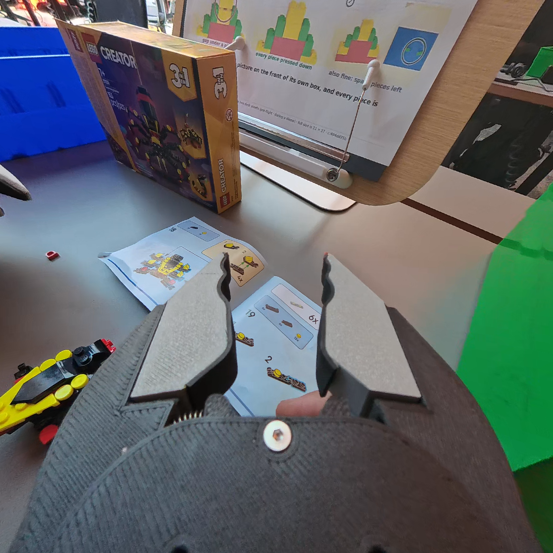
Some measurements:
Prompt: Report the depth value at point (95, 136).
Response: 36.1 cm

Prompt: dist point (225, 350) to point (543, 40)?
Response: 209.4 cm

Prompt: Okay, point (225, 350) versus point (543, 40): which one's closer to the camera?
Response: point (225, 350)

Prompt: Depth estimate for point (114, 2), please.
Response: 107.4 cm

